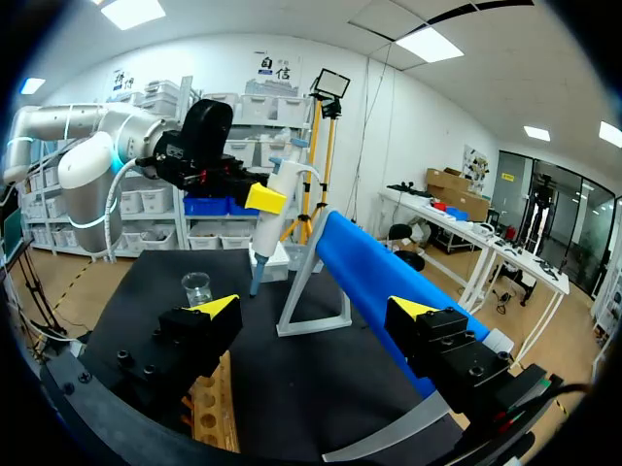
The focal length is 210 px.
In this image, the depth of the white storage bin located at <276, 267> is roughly 54.6 cm.
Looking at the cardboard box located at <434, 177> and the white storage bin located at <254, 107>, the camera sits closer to the white storage bin.
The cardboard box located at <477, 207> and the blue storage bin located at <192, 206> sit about 364.1 cm from each other.
